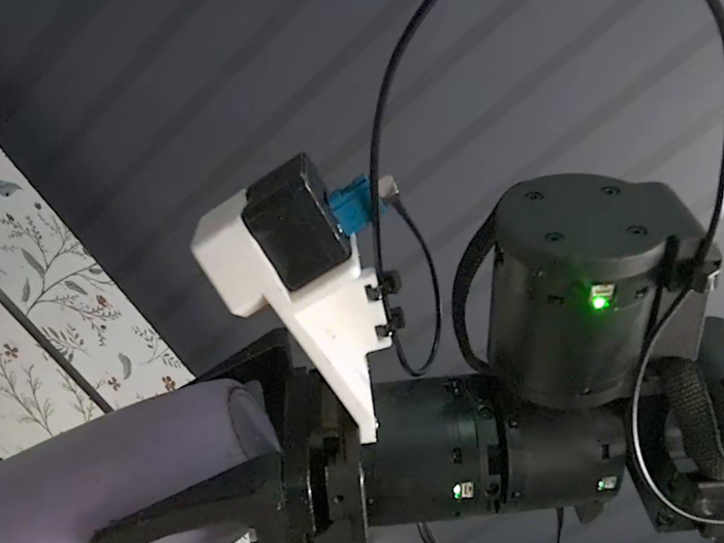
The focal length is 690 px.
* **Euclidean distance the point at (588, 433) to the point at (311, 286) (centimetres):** 12.0
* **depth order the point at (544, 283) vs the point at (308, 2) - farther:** point at (308, 2)
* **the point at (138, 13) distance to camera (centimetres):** 66.8
